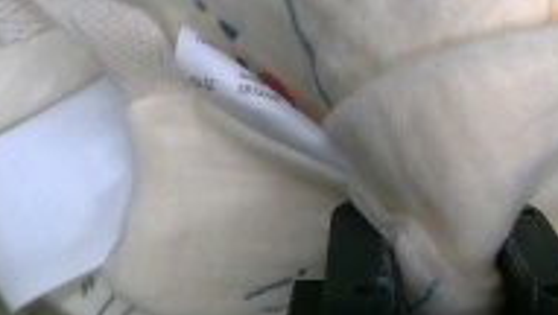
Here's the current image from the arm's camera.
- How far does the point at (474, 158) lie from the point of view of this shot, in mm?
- approximately 85 mm
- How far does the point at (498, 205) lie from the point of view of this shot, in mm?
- approximately 85 mm
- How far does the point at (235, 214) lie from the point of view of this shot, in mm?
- approximately 111 mm
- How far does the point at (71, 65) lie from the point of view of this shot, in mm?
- approximately 125 mm
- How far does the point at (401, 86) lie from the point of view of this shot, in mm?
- approximately 90 mm
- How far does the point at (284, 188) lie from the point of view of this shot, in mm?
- approximately 110 mm
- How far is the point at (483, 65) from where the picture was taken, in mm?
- approximately 86 mm
